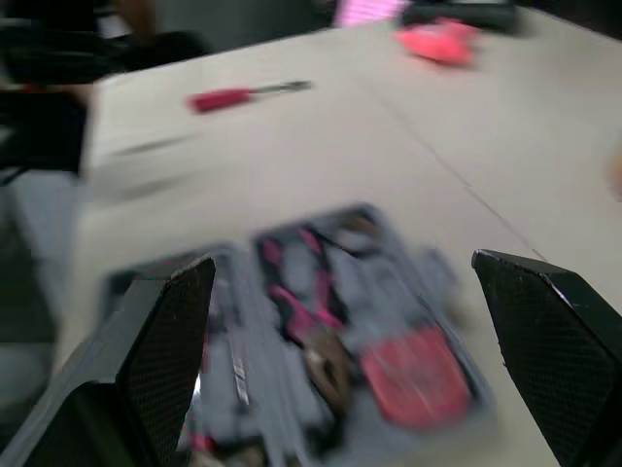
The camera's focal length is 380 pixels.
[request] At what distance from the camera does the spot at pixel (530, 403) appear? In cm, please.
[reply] About 7.9cm from the camera.
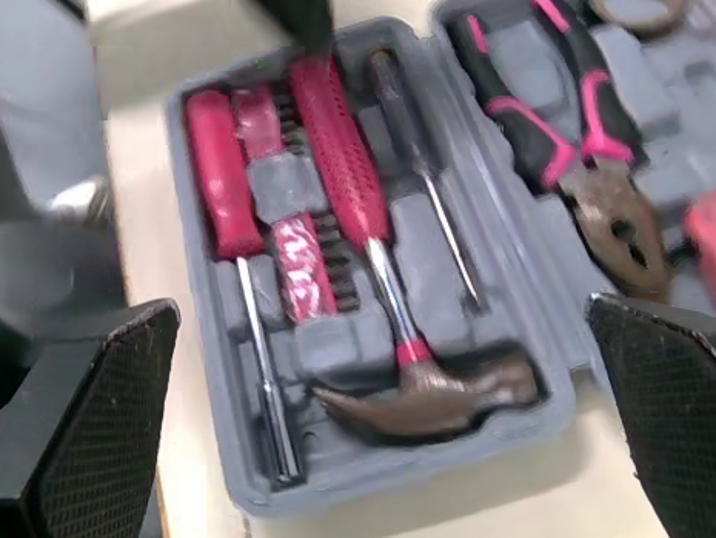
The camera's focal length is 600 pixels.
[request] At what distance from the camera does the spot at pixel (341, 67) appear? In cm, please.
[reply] About 28.4cm from the camera.
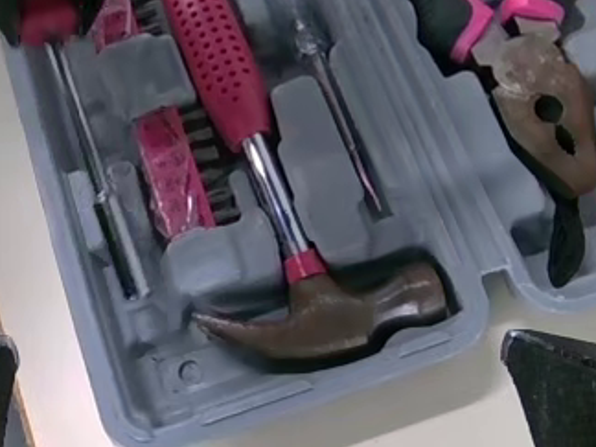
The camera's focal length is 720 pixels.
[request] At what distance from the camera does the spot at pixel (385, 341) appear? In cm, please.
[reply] About 21.7cm from the camera.
